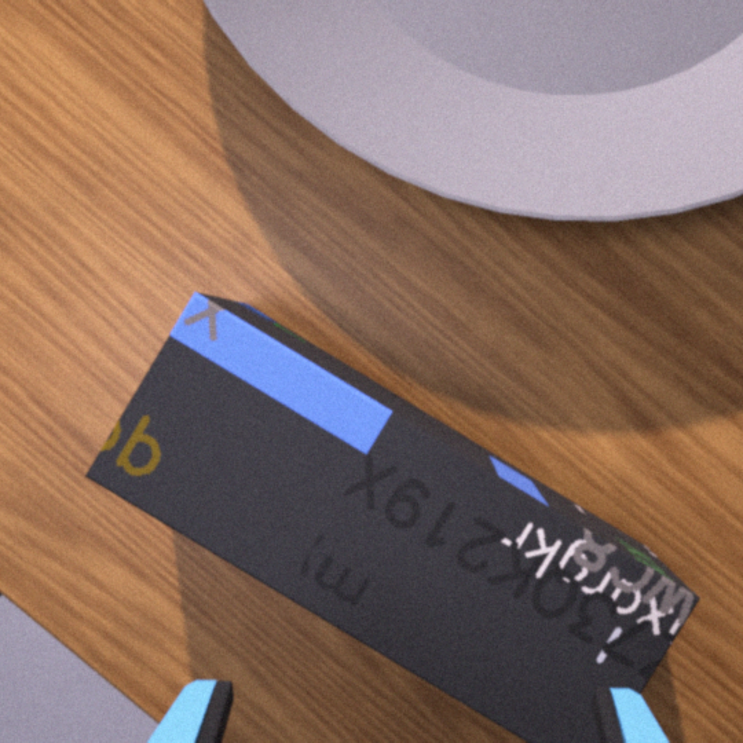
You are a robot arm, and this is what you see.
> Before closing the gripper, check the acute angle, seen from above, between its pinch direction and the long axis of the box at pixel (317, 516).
30°
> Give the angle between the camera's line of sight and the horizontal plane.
85°
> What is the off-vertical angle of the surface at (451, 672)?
90°
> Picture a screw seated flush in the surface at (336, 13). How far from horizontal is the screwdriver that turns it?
60°
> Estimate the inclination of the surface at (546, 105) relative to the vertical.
61°
